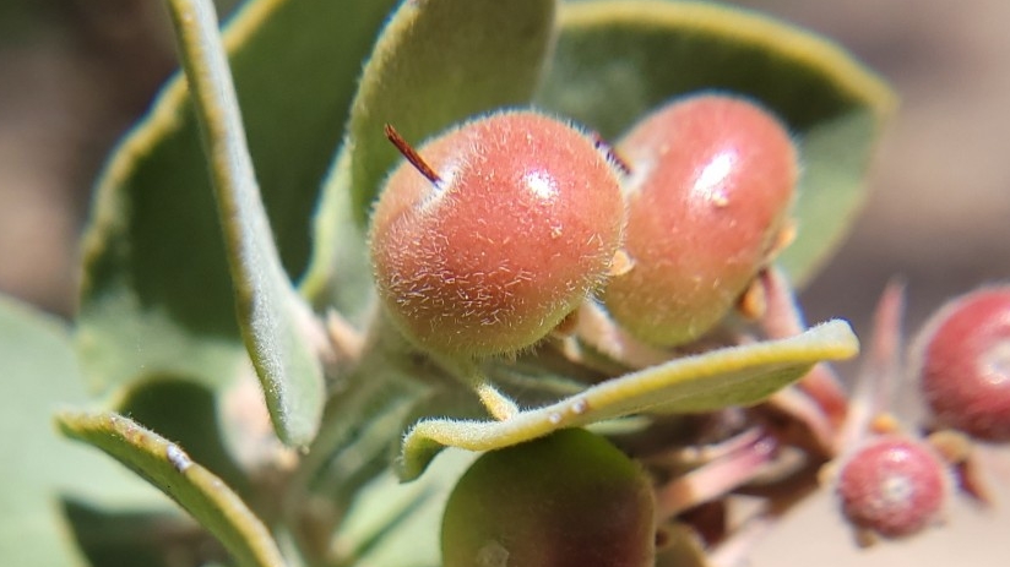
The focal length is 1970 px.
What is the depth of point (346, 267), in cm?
7.5
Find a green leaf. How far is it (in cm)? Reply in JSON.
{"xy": [234, 178], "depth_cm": 6.0}
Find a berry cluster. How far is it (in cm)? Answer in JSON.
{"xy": [658, 299], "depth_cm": 6.7}
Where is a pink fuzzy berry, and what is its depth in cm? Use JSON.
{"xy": [999, 361], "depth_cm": 7.2}
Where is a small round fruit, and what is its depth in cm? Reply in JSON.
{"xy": [495, 234], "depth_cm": 6.2}
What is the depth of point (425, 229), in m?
0.063
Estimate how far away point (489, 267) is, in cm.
6.2
